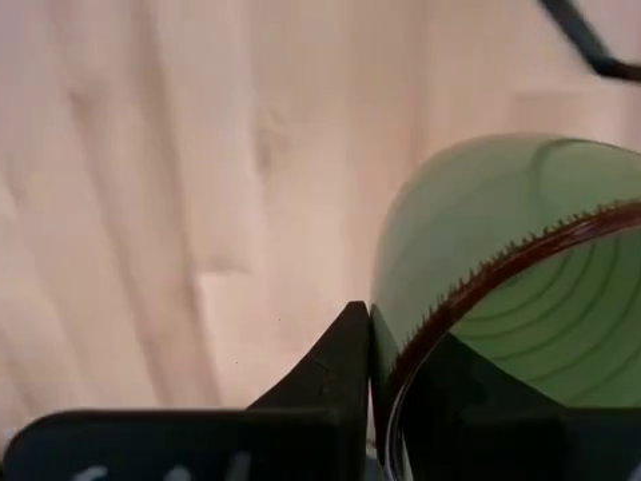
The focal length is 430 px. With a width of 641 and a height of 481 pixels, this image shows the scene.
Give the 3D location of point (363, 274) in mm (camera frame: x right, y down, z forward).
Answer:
(28, 22, 278)

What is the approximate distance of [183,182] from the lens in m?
0.244

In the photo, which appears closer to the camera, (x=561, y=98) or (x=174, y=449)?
(x=174, y=449)

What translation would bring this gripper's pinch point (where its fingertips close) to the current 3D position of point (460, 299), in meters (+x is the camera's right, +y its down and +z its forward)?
(0.008, -0.009, -0.035)

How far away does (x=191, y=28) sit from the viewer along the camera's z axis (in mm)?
210

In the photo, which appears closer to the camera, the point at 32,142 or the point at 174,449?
the point at 174,449

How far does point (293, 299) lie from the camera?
0.284m

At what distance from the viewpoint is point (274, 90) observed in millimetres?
223

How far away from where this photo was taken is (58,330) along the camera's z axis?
0.938 ft

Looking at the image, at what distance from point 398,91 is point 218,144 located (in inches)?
3.93

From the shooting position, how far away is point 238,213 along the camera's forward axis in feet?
0.833

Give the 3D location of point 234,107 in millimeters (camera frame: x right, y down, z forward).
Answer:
(-44, -69, 226)

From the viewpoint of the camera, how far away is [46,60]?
0.700ft

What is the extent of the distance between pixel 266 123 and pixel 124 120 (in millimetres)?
72

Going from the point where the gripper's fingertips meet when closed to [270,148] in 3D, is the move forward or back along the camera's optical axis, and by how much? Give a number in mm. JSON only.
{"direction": "forward", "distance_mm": 129}

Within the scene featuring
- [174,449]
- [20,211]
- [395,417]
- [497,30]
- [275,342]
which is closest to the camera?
[174,449]

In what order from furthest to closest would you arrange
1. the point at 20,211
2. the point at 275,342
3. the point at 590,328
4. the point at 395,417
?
the point at 275,342 > the point at 20,211 > the point at 590,328 > the point at 395,417

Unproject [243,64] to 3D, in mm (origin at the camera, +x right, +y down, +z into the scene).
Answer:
(-38, -87, 217)

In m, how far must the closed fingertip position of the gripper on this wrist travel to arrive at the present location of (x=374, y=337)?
0.021

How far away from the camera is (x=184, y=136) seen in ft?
0.765

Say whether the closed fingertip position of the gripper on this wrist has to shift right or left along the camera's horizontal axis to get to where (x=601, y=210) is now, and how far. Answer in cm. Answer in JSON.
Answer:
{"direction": "right", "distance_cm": 3.2}

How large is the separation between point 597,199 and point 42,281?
0.961 feet

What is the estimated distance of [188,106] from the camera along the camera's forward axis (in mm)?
226

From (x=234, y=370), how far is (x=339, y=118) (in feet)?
0.622

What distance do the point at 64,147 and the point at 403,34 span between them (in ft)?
0.605

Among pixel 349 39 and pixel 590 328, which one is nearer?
pixel 590 328

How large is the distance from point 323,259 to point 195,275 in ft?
0.263
